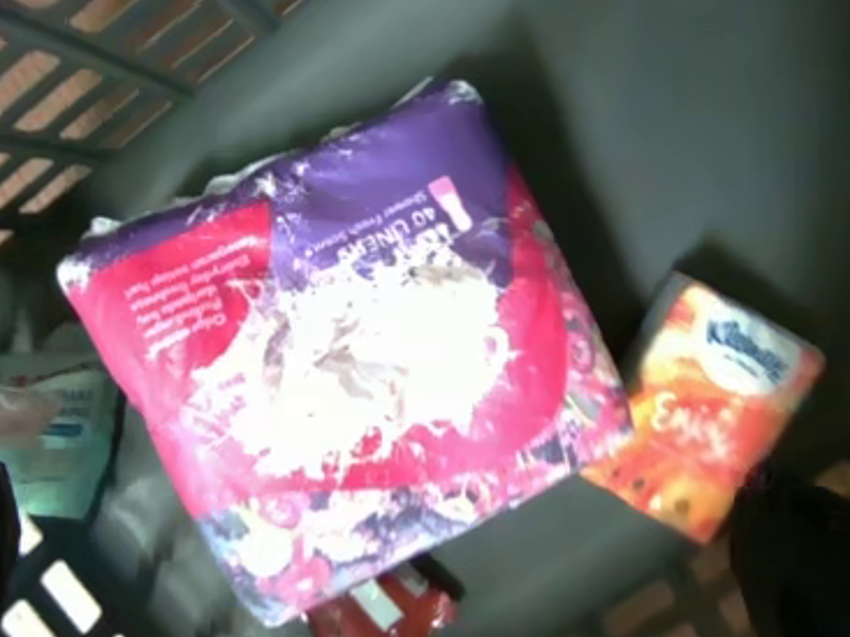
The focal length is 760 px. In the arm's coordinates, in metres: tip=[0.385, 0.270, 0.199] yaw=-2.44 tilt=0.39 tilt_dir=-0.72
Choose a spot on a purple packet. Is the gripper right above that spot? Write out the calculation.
Purple packet: at (364, 330)
Spot straight below the gripper: (390, 328)
Error right in the image ≈ -0.007 m
Error up in the image ≈ -0.001 m
Image right, in the arm's axes = (cos(yaw), sin(yaw)) = (cos(-2.44), sin(-2.44)) = (-0.764, -0.645)
Image up, in the arm's axes = (-sin(yaw), cos(yaw)) = (0.645, -0.764)
Move = error right × image right + error up × image up = -0.007 × (-0.764, -0.645) + (-0.001) × (0.645, -0.764) = (0.005, 0.005) m
Target = tip + move = (0.385, 0.270) + (0.005, 0.005) = (0.390, 0.275) m
Distance to move = √(0.005² + 0.005²) = 0.007 m
Lined up (within 0.02 m)? 0.007 < 0.02, so yes
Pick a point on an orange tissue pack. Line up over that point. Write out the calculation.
Orange tissue pack: at (705, 406)
Spot straight below the gripper: (390, 328)
Error right in the image ≈ 0.099 m
Error up in the image ≈ -0.029 m
Image right, in the arm's axes = (cos(yaw), sin(yaw)) = (cos(-2.44), sin(-2.44)) = (-0.764, -0.645)
Image up, in the arm's axes = (-sin(yaw), cos(yaw)) = (0.645, -0.764)
Move = error right × image right + error up × image up = 0.099 × (-0.764, -0.645) + (-0.029) × (0.645, -0.764) = (-0.094, -0.042) m
Target = tip + move = (0.385, 0.270) + (-0.094, -0.042) = (0.291, 0.228) m
Distance to move = √((-0.094)² + (-0.042)²) = 0.103 m
Already lined up (within 0.02 m)? 0.103 ≥ 0.02, so no
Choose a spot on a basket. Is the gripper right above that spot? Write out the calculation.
Basket: at (827, 52)
Spot straight below the gripper: (390, 328)
Error right in the image ≈ 0.140 m
Error up in the image ≈ 0.085 m
Image right, in the arm's axes = (cos(yaw), sin(yaw)) = (cos(-2.44), sin(-2.44)) = (-0.764, -0.645)
Image up, in the arm's axes = (-sin(yaw), cos(yaw)) = (0.645, -0.764)
Move = error right × image right + error up × image up = 0.140 × (-0.764, -0.645) + 0.085 × (0.645, -0.764) = (-0.052, -0.155) m
Target = tip + move = (0.385, 0.270) + (-0.052, -0.155) = (0.333, 0.115) m
Distance to move = √((-0.052)² + (-0.155)²) = 0.163 m
Lined up (within 0.02 m)? 0.163 ≥ 0.02, so no
